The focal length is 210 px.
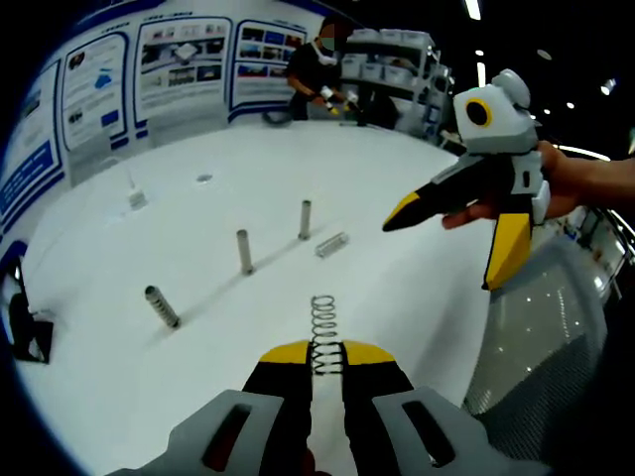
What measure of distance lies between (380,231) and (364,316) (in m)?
0.167

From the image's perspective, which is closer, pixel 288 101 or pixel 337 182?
pixel 337 182

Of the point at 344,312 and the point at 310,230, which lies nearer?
the point at 344,312

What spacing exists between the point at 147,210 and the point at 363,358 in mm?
435

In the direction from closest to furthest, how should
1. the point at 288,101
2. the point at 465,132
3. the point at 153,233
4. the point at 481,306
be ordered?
the point at 465,132 < the point at 481,306 < the point at 153,233 < the point at 288,101

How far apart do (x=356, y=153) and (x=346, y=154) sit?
0.049m

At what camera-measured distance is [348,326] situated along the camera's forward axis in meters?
0.201

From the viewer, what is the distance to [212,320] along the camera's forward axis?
0.182 meters

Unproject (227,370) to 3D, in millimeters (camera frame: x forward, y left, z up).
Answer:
(148, 82, -113)

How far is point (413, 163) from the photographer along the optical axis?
0.731 metres

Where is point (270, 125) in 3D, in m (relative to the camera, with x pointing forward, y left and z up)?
(0.988, 0.272, 0.634)

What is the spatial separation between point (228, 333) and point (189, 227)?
194mm

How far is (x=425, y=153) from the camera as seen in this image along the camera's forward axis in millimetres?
994

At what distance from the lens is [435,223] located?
1.269 ft

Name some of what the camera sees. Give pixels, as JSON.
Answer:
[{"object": "held spring", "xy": [324, 320]}]

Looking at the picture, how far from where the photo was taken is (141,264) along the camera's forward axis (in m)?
0.213

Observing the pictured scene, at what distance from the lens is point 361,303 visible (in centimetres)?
22.4

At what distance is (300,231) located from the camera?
294 millimetres
